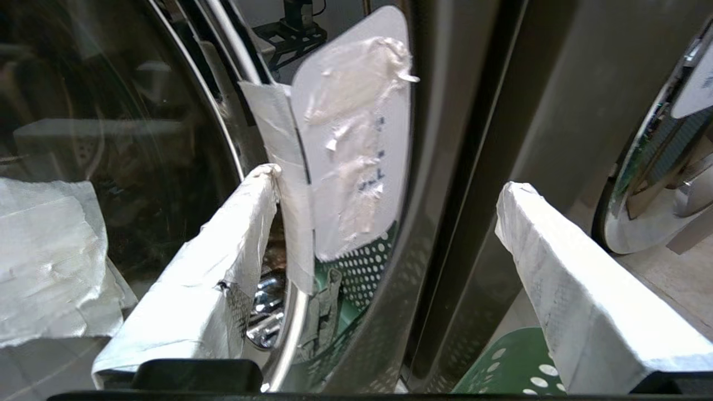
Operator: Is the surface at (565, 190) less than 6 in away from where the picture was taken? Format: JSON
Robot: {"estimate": false}
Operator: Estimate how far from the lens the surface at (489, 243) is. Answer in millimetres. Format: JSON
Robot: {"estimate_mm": 309}
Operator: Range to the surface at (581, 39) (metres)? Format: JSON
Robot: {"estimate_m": 0.201}
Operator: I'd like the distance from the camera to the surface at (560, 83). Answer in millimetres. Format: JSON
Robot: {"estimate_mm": 218}
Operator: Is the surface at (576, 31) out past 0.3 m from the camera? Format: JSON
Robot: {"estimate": false}
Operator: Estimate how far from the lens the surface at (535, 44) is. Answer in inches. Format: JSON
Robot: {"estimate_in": 7.9}
